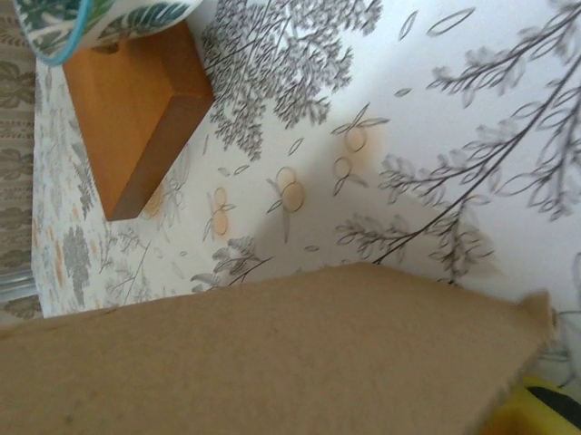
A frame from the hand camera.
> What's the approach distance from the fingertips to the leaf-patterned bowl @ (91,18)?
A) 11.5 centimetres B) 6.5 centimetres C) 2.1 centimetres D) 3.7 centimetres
C) 2.1 centimetres
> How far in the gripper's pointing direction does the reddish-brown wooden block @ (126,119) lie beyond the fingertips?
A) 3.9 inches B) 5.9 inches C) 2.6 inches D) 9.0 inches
A) 3.9 inches
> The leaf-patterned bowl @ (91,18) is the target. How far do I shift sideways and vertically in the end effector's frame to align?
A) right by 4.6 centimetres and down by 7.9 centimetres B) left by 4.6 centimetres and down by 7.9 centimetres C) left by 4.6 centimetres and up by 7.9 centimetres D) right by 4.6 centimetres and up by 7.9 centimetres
C) left by 4.6 centimetres and up by 7.9 centimetres
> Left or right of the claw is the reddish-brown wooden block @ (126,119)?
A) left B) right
A) left
